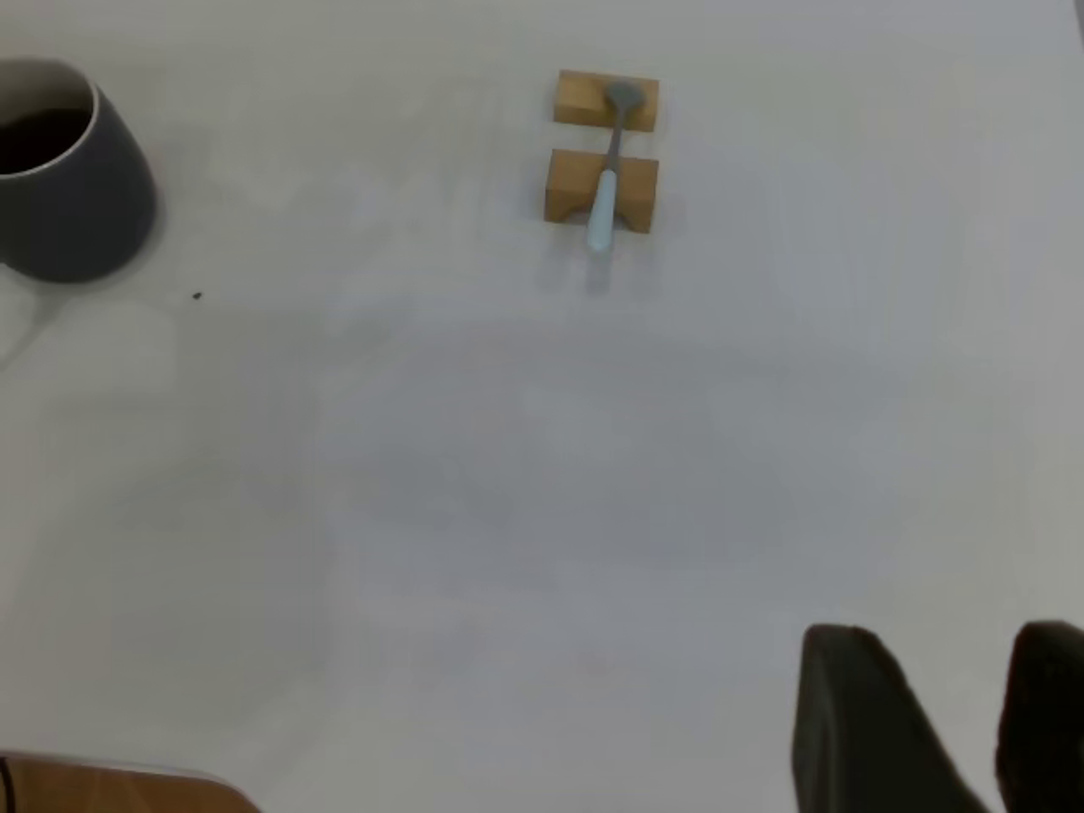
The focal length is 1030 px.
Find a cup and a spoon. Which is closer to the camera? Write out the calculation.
Cup: pixel (68, 187), depth ≈ 49.2 cm
Spoon: pixel (600, 195), depth ≈ 55.1 cm
Comparison: 49.2 < 55.1
Closer to the camera: cup
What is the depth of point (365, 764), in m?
0.443
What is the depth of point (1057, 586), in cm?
49.2
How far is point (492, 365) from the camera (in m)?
0.539
